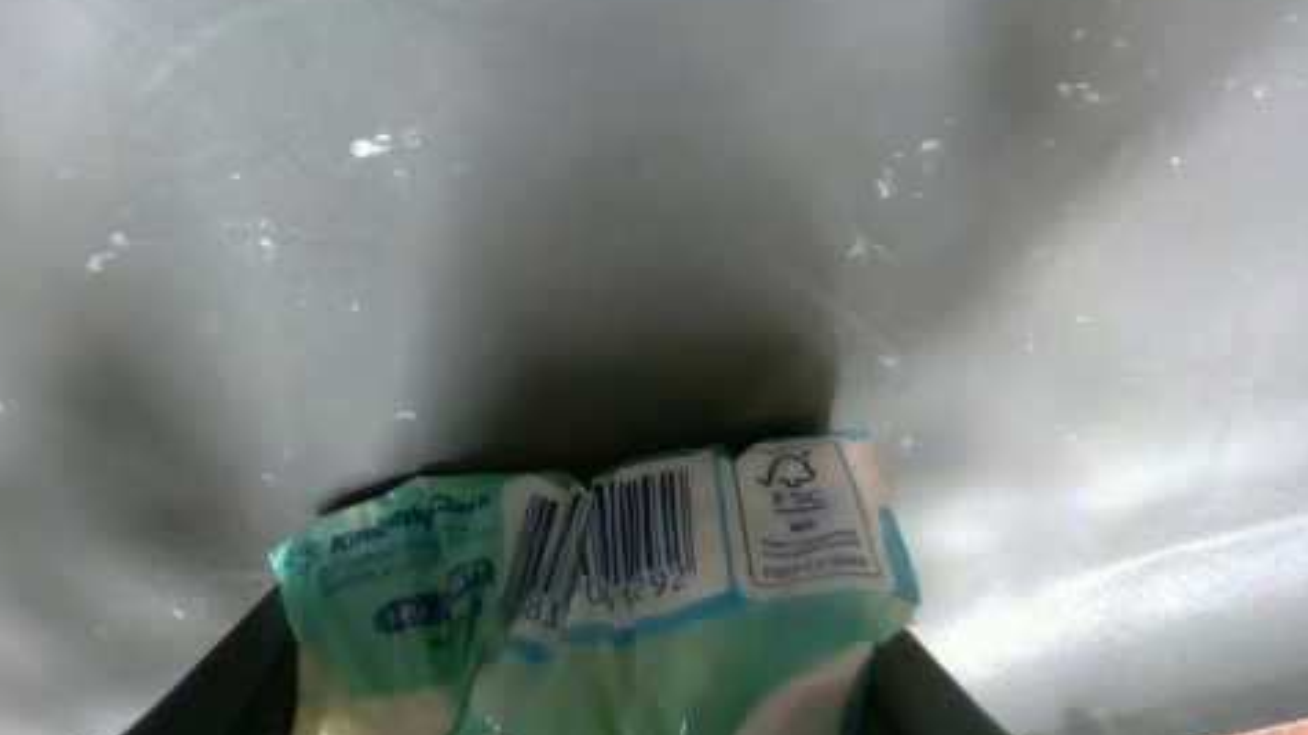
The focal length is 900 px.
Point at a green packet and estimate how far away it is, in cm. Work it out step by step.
Location: (554, 623)
Endpoints: (297, 631), (915, 598)
Span in pixels = sqrt((915 - 297)**2 + (631 - 598)**2) = 619 px
True span ~ 5.0 cm
Distance from the camera = focal length * true span / span in pixels = 900 * 5.0 / 619 = 7.3 cm
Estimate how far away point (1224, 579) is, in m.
0.110
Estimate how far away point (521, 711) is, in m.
0.068
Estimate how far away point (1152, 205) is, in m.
0.079
